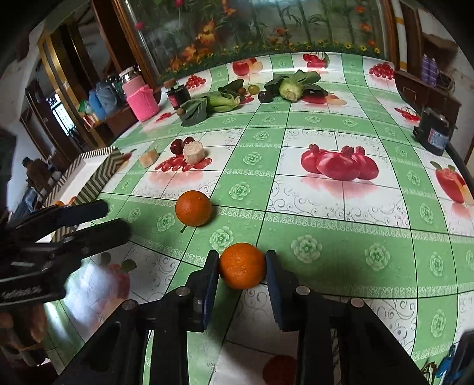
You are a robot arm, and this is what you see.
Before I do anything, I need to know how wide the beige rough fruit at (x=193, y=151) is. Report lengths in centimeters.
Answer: 2.6 cm.
